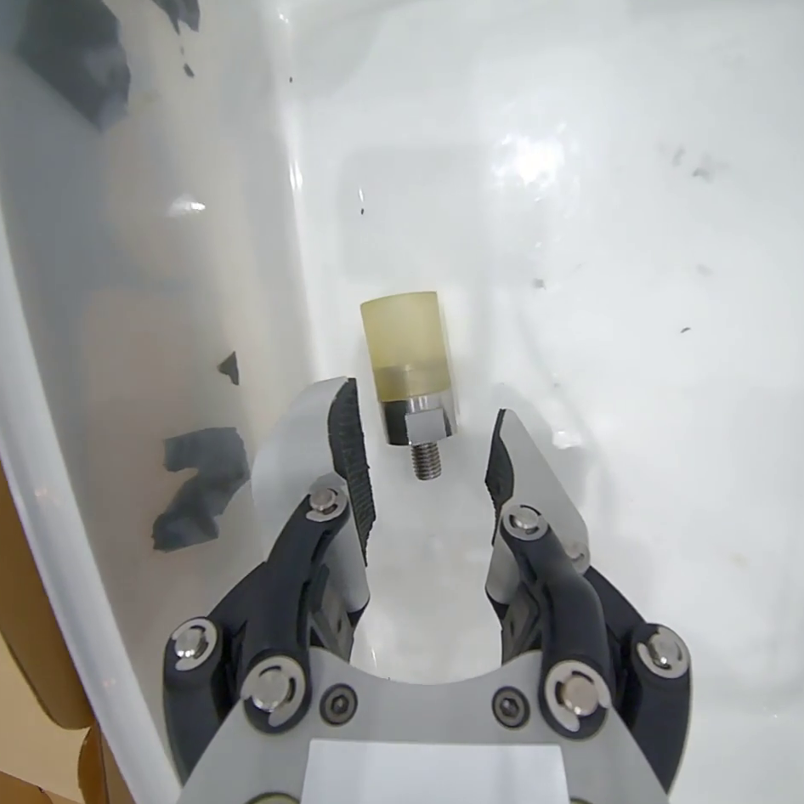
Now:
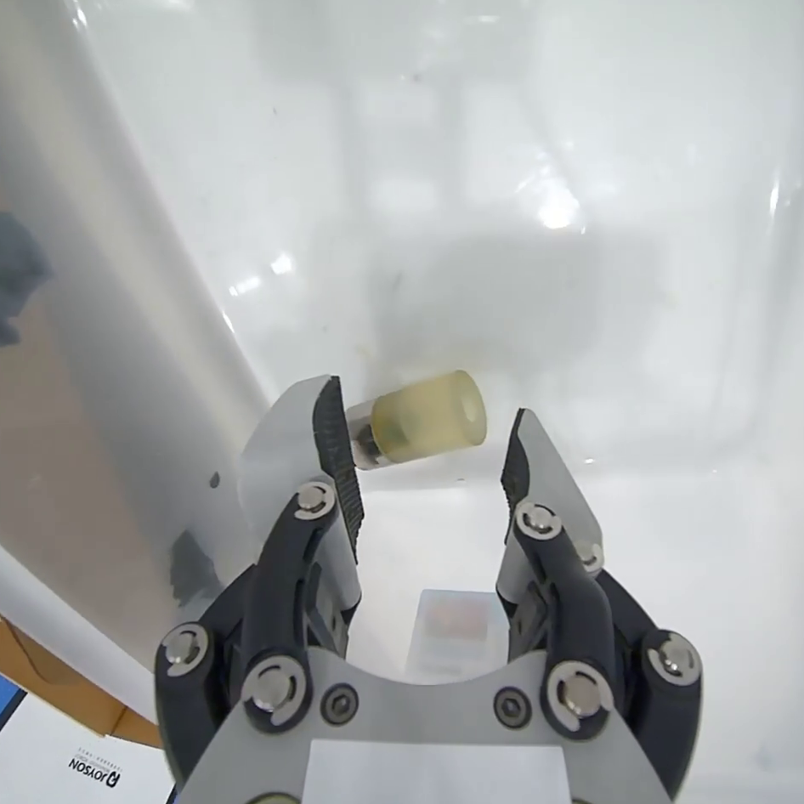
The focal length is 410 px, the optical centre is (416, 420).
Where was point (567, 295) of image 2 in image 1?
[650, 546]
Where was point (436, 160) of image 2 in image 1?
[556, 433]
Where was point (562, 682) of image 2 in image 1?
on the gripper
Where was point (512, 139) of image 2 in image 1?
[617, 429]
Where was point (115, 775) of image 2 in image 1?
out of view
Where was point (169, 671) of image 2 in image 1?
on the gripper
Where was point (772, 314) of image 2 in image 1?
out of view
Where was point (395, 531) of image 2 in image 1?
hidden
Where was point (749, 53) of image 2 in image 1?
[799, 399]
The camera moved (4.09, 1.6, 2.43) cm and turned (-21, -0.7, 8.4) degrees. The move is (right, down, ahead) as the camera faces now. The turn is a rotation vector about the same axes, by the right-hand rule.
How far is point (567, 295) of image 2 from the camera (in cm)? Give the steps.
Match in image 1: (650, 546)
Lens distortion: small
Corrected for the turn = (650, 546) rotated by (21, 0.7, -8.4) degrees = (655, 358)
Disparity in x = 655 − 567 = 88 px
Pixels from centre = 655 − 416 = 239 px
Depth = (focal length × move right − pixels from centre × move ahead) ÷ disparity = (410 × 4.09 − 239 × 2.43) ÷ 88 = (1676.9 − 580.77) ÷ 88 = 1096.13 ÷ 88 = 12.5 cm
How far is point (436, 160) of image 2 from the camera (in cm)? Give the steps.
Match in image 1: (556, 433)
Lens distortion: small
Corrected for the turn = (556, 433) rotated by (21, 0.7, -8.4) degrees = (560, 254)
Disparity in x = 560 − 436 = 124 px
Pixels from centre = 560 − 416 = 144 px
Depth = (focal length × move right − pixels from centre × move ahead) ÷ disparity = (410 × 4.09 − 144 × 2.43) ÷ 124 = (1676.9 − 349.92) ÷ 124 = 1326.98 ÷ 124 = 10.7 cm
